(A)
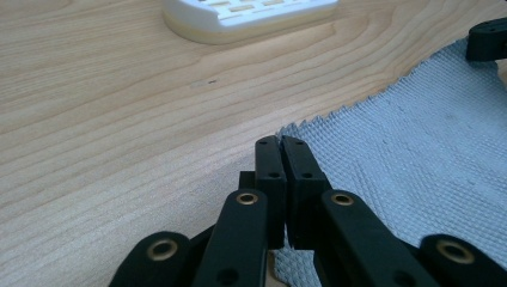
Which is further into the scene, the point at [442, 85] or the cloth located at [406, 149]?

the point at [442, 85]

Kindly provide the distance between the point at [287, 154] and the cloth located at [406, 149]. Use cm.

~10.2 cm

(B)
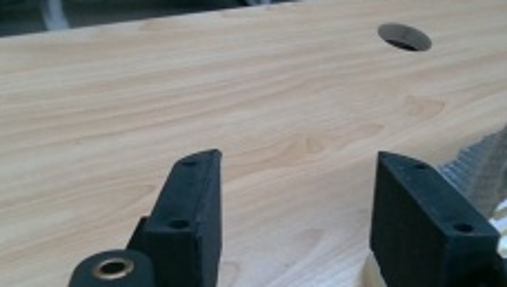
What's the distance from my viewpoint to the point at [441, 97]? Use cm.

~37.1 cm

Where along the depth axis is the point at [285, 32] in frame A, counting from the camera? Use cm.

~20.7 cm

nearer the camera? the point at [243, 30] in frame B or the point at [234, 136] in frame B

the point at [234, 136] in frame B

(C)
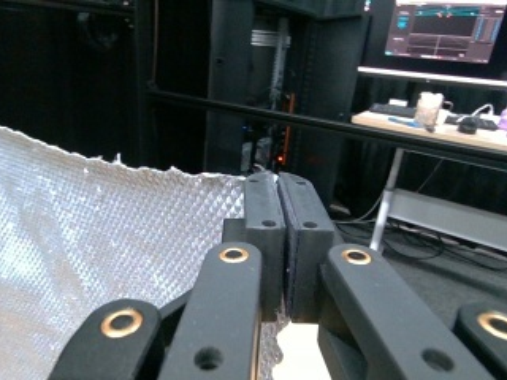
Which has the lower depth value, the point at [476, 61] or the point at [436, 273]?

the point at [476, 61]

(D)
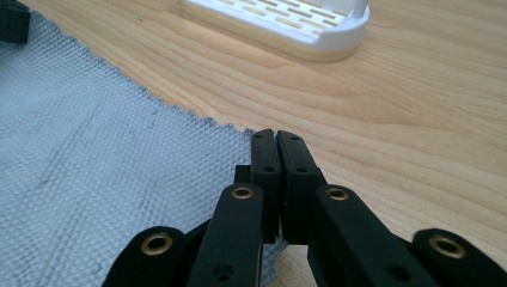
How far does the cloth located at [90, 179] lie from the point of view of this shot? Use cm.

~11.4 cm

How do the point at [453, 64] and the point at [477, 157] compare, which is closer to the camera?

the point at [477, 157]

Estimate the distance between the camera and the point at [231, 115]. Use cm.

~15.7 cm

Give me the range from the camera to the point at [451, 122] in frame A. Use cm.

~17.8 cm

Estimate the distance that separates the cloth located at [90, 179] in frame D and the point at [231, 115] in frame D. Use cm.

~8.0 cm

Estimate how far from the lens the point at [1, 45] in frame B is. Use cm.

~33.4 cm

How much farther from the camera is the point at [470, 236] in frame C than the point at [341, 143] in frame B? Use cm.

114.5 cm

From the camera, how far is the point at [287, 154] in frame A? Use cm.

~8.9 cm

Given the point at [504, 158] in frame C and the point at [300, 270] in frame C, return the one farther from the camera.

the point at [504, 158] in frame C

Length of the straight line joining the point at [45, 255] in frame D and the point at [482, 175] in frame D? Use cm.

~19.7 cm

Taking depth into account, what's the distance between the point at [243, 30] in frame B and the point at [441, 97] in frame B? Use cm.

~16.5 cm

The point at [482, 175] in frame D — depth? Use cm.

~13.3 cm

